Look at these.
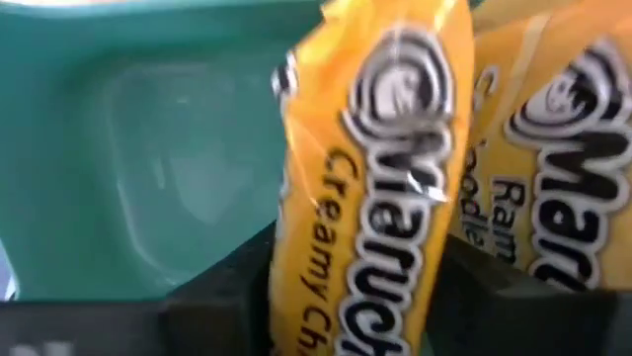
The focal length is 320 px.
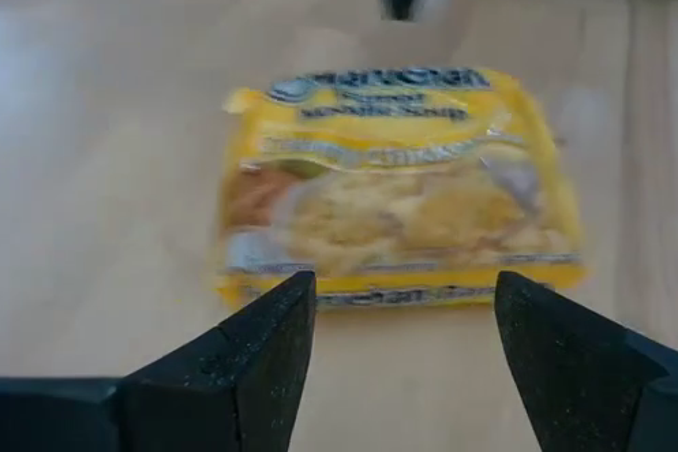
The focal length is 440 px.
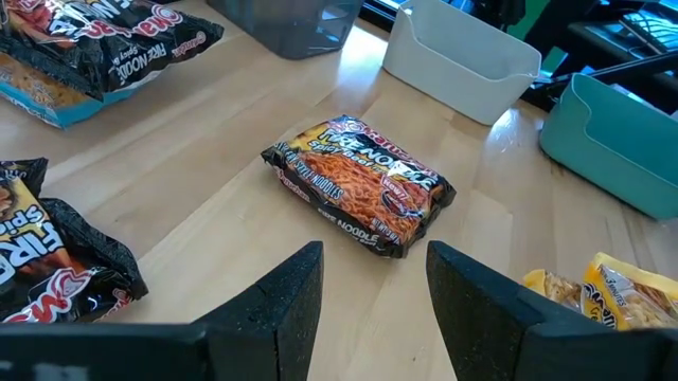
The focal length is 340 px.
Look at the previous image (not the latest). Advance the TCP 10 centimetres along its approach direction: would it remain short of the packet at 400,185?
no

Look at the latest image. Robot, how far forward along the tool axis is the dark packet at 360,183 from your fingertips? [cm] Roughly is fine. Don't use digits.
fifteen centimetres

